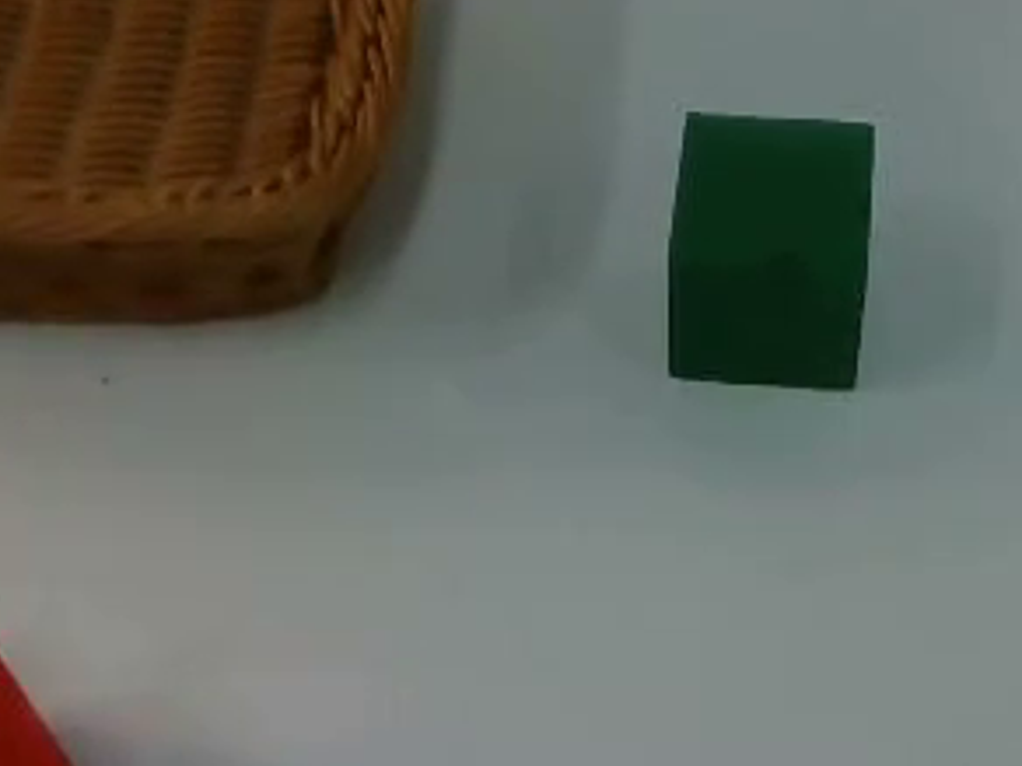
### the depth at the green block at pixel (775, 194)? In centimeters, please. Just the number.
52.1

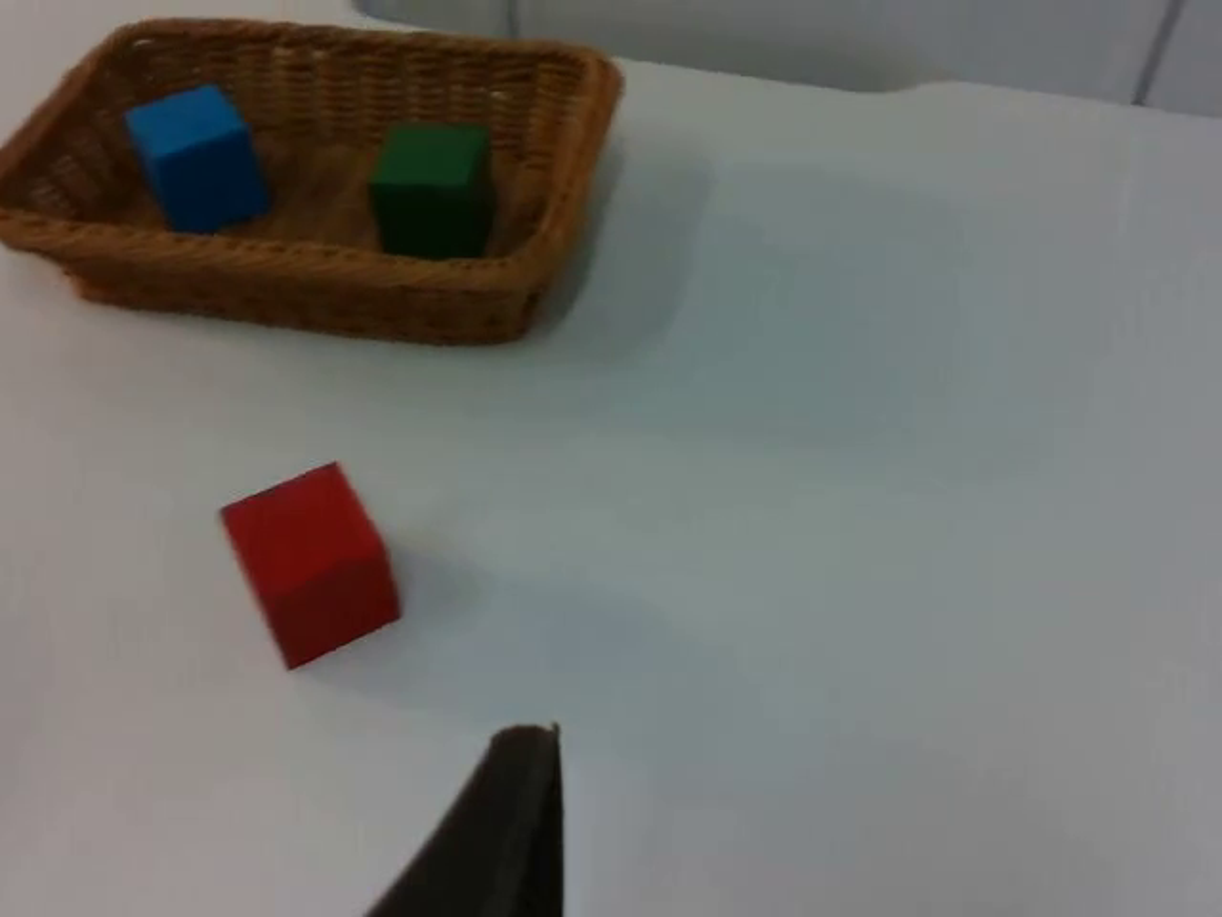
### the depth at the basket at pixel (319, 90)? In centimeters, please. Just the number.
65.5

